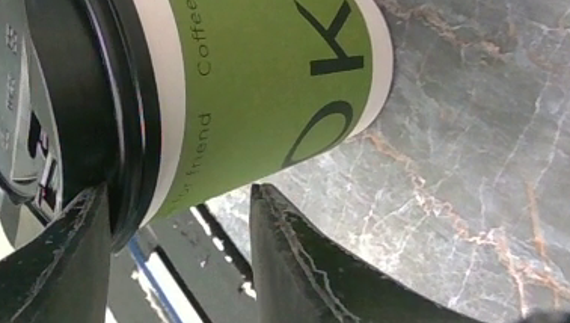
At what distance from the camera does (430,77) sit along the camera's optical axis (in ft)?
0.699

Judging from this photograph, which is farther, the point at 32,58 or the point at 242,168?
the point at 242,168

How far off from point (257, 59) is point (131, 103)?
0.128ft

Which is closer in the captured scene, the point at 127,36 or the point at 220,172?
the point at 127,36

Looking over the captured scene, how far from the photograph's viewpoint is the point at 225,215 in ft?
0.978

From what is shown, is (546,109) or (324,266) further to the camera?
(546,109)

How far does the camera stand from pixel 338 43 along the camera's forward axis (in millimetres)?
192

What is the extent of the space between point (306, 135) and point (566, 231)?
0.076m

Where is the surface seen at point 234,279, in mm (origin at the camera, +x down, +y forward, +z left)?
(54, 301, 24)

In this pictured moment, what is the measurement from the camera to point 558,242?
0.197 m

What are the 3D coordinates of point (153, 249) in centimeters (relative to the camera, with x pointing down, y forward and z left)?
(4.7, 34.6, 7.1)

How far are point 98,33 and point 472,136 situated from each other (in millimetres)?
123

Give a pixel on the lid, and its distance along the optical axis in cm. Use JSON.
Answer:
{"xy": [20, 83], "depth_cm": 14.2}

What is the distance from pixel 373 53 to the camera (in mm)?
207

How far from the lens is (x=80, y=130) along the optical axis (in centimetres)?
13.4

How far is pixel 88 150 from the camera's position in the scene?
0.447 ft

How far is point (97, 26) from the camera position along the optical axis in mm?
133

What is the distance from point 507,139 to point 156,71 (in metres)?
0.111
